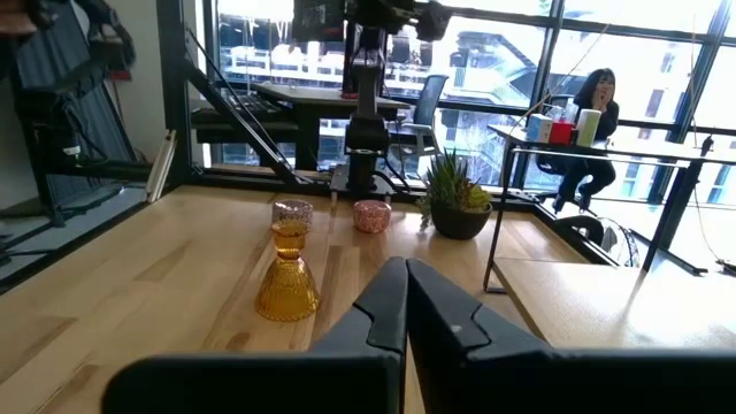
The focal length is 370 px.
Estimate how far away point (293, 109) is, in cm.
126.0
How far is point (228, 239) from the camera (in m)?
0.544
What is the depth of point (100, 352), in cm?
31.8
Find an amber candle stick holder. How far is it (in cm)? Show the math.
Position in the image: (288, 300)
Opposite edges: (288, 220), (288, 321)
Apparent size = 321 - 220 = 101 px
Physical size ~ 10.4 cm
Depth = focal length * physical size / apparent size = 370 * 10.4 / 101 = 38.1 cm
